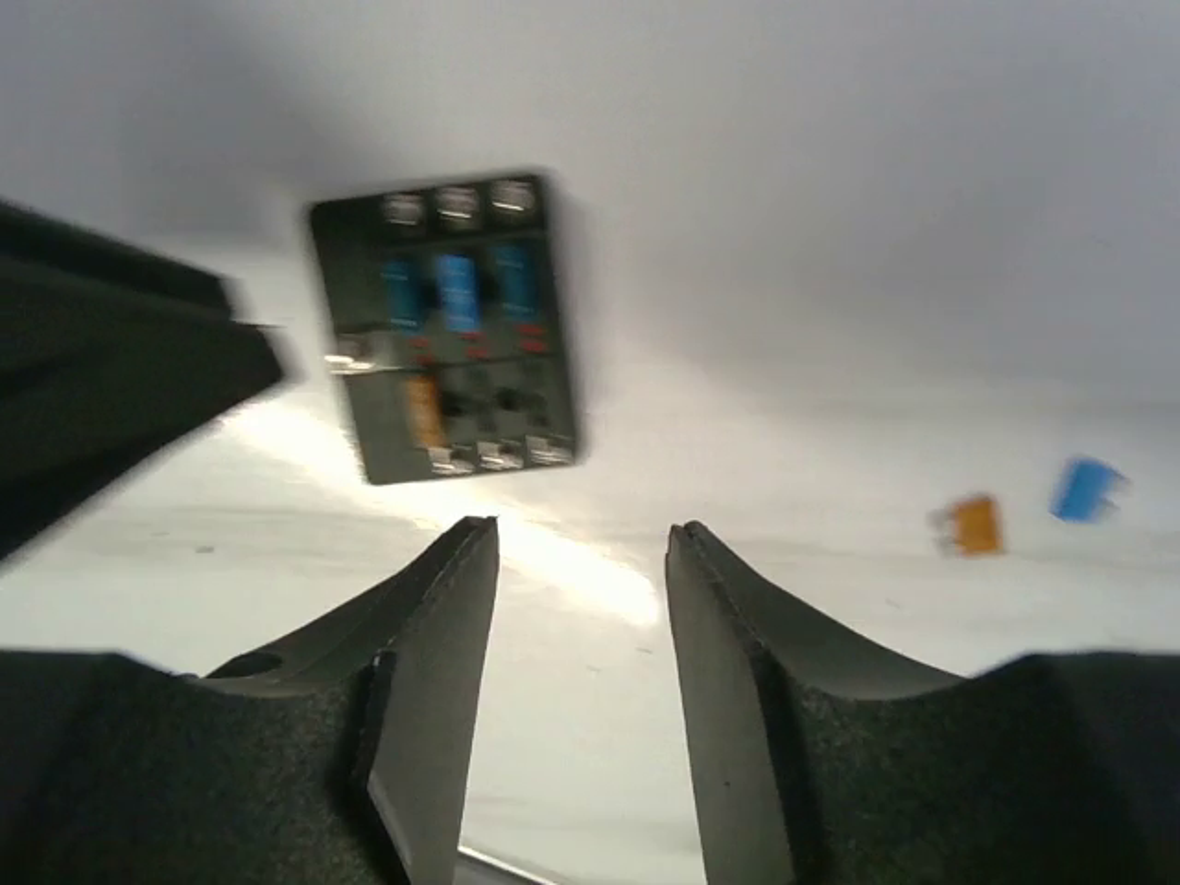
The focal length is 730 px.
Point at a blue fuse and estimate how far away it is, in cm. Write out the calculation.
Location: (456, 268)
Opposite edges: (455, 256), (462, 335)
Apparent size = √((462 − 455)² + (335 − 256)²) = 79 px
True size ≈ 2.2 cm
Depth = focal length × true size ÷ apparent size = 730 × 2.2 ÷ 79 = 20.3 cm
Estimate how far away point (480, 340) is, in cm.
21.3
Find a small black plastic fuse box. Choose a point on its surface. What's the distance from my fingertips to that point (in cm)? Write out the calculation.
Where the fingertips would meet: pixel (567, 535), depth ≈ 14.9 cm
Small black plastic fuse box: pixel (448, 358), depth ≈ 21.6 cm
Forward = object depth − fingertip depth = 21.6 − 14.9 = 6.7 cm
Right of the fingertips ≈ -3.8 cm
Down from the fingertips ≈ -4.4 cm
Straight-line distance = √(forward² + right² + down²) = √(6.7² + (-3.8)² + (-4.4)²) = 8.9 cm
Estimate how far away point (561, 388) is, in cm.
21.9
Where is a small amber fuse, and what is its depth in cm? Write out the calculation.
Location: (424, 406)
Opposite edges: (419, 374), (431, 447)
Apparent size = √((431 − 419)² + (447 − 374)²) = 74 px
True size ≈ 2.3 cm
Depth = focal length × true size ÷ apparent size = 730 × 2.3 ÷ 74 = 22.7 cm
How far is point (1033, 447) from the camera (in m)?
0.221
